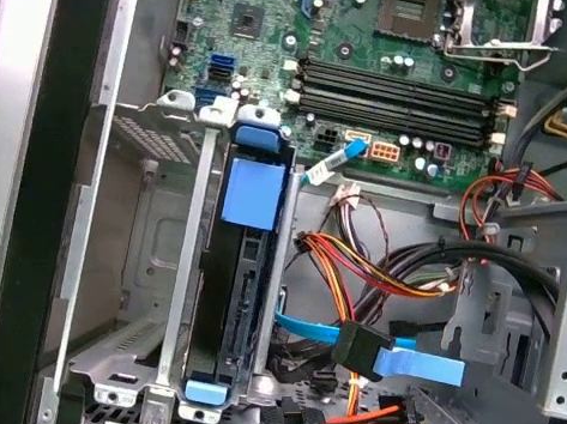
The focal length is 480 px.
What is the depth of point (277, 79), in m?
0.331
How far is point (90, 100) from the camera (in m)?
0.178
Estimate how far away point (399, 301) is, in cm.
34.6
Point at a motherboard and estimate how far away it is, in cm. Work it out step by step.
Pixel: (330, 37)
Edges: (175, 29), (519, 75)
Size in the image = sqrt((519 - 175)**2 + (75 - 29)**2) = 347 px
Real size ~ 24.3 cm
Depth = focal length * real size / size in the image = 480 * 24.3 / 347 = 33.6 cm
